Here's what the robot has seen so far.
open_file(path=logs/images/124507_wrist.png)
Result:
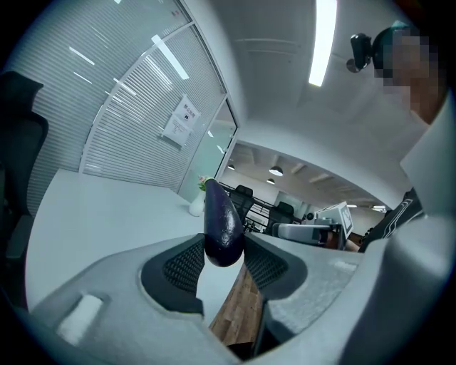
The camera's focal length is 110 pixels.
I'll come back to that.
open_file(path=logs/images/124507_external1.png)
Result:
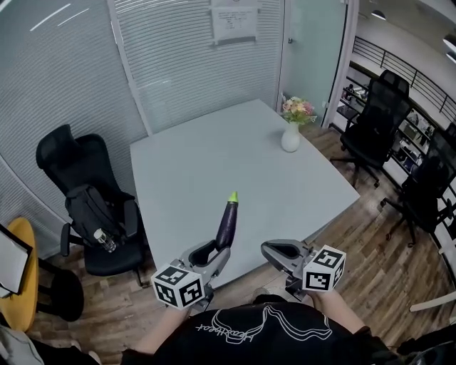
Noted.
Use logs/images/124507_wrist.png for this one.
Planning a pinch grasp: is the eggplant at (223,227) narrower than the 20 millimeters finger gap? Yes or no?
no
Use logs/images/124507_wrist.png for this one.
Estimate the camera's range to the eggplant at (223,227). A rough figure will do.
101 millimeters
